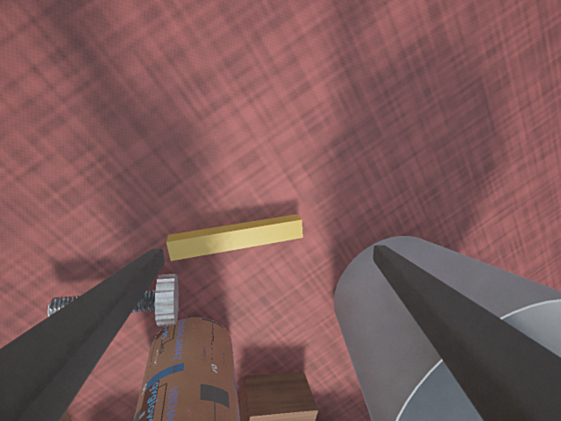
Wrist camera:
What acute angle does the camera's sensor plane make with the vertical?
66 degrees
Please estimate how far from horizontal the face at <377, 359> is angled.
81 degrees
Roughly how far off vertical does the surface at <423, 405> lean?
9 degrees
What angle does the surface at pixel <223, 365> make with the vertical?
0 degrees
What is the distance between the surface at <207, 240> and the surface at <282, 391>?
0.132m
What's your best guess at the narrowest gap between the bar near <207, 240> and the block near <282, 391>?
0.112m
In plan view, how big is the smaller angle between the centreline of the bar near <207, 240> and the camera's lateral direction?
5 degrees
